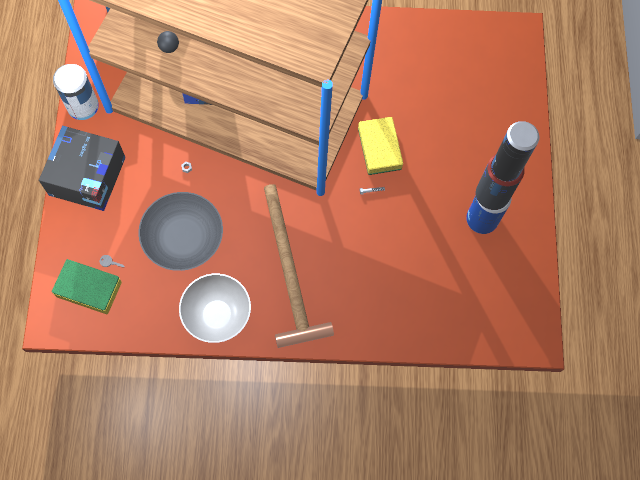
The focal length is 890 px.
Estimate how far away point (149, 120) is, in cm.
184.7
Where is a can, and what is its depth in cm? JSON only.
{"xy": [515, 151], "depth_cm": 145.8}
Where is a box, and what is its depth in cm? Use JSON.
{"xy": [82, 168], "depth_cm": 174.0}
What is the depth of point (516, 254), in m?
1.784
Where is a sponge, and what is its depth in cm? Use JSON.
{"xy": [380, 145], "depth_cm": 182.6}
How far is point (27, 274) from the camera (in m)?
2.456
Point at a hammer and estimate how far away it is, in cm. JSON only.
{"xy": [291, 280], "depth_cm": 172.8}
